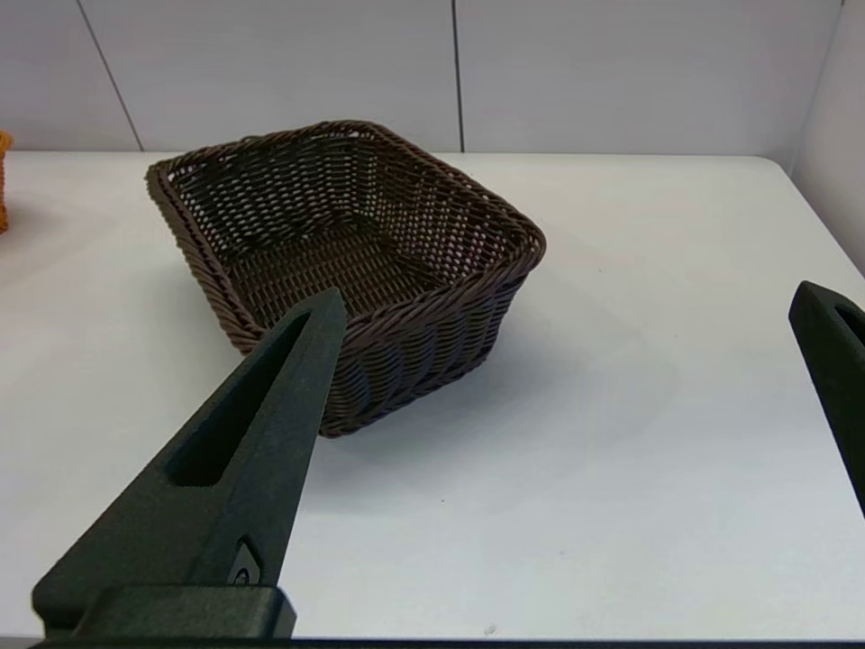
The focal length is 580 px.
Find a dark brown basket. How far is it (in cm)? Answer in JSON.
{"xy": [314, 208], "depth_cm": 54.0}
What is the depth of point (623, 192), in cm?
64.0
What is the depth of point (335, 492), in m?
0.346
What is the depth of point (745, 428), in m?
0.383
